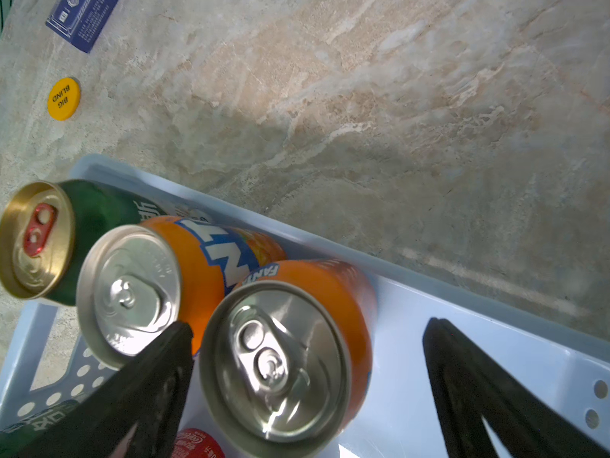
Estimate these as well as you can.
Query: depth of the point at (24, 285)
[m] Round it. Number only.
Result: 0.12
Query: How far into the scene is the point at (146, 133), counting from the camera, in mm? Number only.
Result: 271
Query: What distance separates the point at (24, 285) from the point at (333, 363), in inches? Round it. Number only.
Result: 6
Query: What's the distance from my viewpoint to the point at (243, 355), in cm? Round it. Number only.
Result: 9
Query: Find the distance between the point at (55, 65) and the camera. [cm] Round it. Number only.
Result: 34
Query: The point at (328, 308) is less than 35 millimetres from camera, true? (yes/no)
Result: No.
